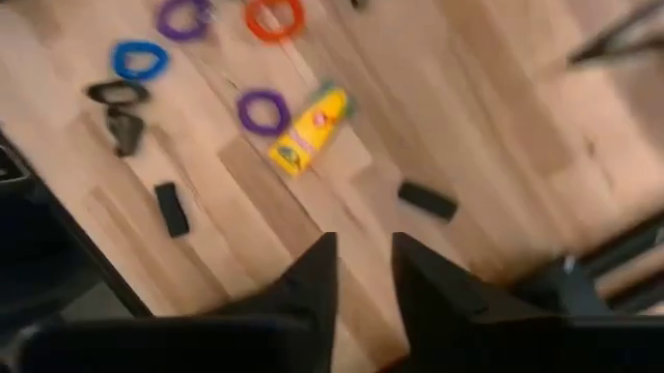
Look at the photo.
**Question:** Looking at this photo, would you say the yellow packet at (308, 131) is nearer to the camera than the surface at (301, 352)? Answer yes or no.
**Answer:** No

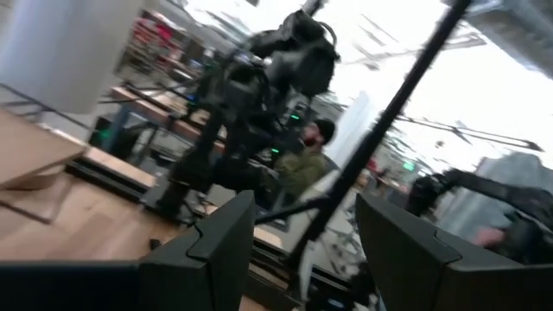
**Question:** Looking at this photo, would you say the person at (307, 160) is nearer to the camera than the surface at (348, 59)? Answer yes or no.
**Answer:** Yes

